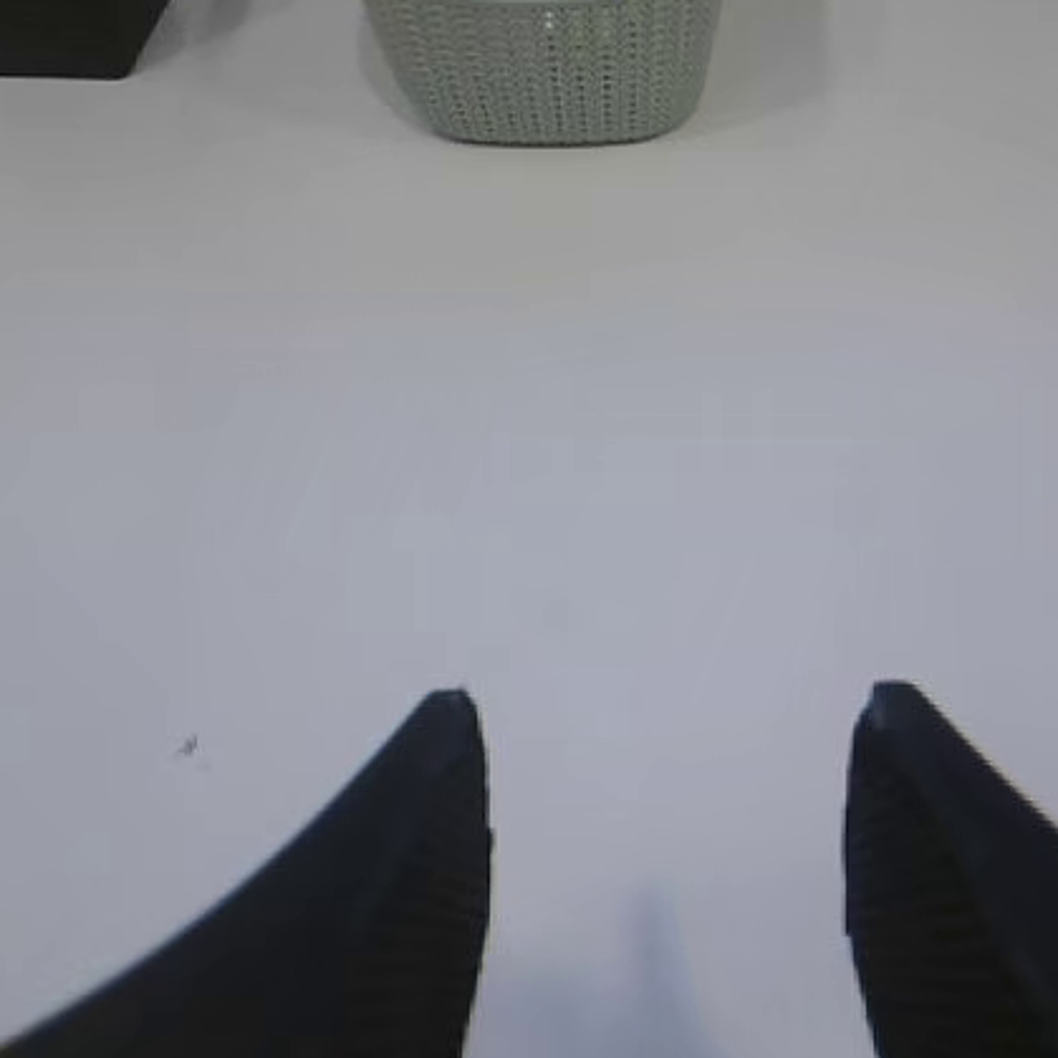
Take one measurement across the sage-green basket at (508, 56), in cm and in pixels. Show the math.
Actual span ≈ 13.6 cm
Opposite edges: (372, 23), (715, 23)
Span in the image = 715 - 372 = 343 px
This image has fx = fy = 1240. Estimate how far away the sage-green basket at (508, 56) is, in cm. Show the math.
Depth = focal length × actual span / span in the image = 1240 × 13.6 / 343 = 49.2 cm
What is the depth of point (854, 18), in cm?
59.2
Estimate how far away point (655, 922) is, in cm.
32.8
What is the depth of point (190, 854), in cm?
34.0
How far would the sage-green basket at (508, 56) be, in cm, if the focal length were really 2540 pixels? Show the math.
Depth = focal length × actual span / span in the image = 2540 × 13.6 / 343 = 100.7 cm
